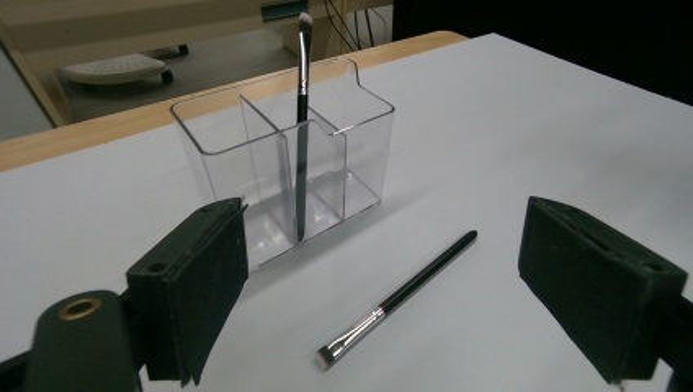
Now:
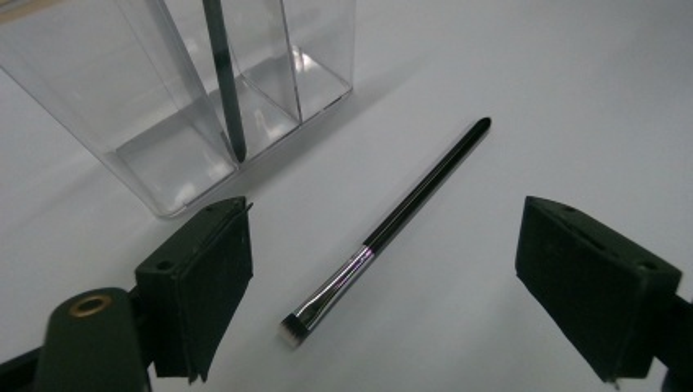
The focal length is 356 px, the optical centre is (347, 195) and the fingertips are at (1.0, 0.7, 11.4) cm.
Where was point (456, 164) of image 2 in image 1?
[450, 260]
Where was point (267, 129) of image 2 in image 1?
[318, 221]
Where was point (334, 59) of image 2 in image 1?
[370, 178]
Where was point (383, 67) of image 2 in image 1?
[404, 187]
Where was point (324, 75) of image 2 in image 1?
[362, 189]
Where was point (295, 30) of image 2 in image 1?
[348, 154]
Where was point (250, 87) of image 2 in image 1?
[312, 190]
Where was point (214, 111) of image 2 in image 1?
[290, 203]
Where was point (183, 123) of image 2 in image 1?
[262, 210]
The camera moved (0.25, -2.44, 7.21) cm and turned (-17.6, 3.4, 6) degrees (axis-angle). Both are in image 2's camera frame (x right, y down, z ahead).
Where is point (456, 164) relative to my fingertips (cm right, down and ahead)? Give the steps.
Match in image 1: (450, 260)
Lens distortion: small
Corrected for the turn = (450, 260) rotated by (17.6, -3.4, -6) degrees = (427, 140)
Parallax in x = 427 - 456 = -29 px
Pixels from centre = 427 - 347 = 80 px
Depth = (focal length · move right - pixels from centre · move ahead) / parallax = (356 · 0.25 - 80 · 7.21) / (-29) = (89 - 576.8) / (-29) = -487.8 / (-29) = 16.8 cm
Right of the camera = (x - centre x) · depth / focal length = (456 - 347) · 16.8 / 356 = 5.1 cm
Down from the camera = (y - centre y) · depth / focal length = (164 - 195) · 16.8 / 356 = -1.5 cm
From the fingertips = (right, down, depth) - fingertips = (5.1, -1.5, 16.8) - (1.0, 0.7, 11.4) = (4.1, -2.2, 5.4) cm
Would closing now pinch that exact spot? no
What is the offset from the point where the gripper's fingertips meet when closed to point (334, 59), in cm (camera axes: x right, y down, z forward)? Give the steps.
Match in image 1: (370, 178)
Lens distortion: small
Corrected for the turn = (370, 178) rotated by (17.6, -3.4, -6) degrees = (341, 62)
Parallax in x = 341 - 334 = 7 px, too small to triangulate
Depth by eye ≈ 17.7 cm
Right of the camera = (x - centre x) · depth / focal length = (334 - 347) · 17.7 / 356 = -0.6 cm
Down from the camera = (y - centre y) · depth / focal length = (59 - 195) · 17.7 / 356 = -6.8 cm
From the fingertips = (right, down, depth) - fingertips = (-0.6, -6.8, 17.7) - (1.0, 0.7, 11.4) = (-1.6, -7.5, 6.3) cm
Would closing now pinch that exact spot? no
